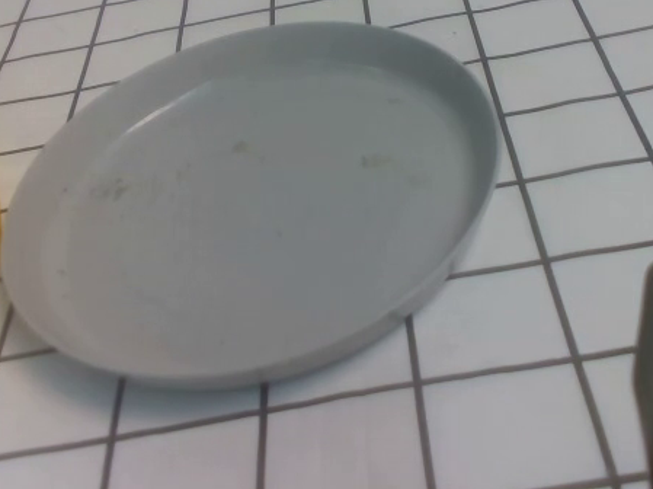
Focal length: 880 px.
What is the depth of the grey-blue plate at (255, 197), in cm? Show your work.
Actual size ≈ 18.5 cm
Edge pixels: (2, 270), (498, 147)
Size in the image = √((498 − 2)² + (270 − 147)²) = 511 px
Distance from the camera = focal length × actual size ÷ size in the image = 880 × 18.5 ÷ 511 = 31.9 cm
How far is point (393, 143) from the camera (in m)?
0.35
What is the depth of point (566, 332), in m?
0.27
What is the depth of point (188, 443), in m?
0.27
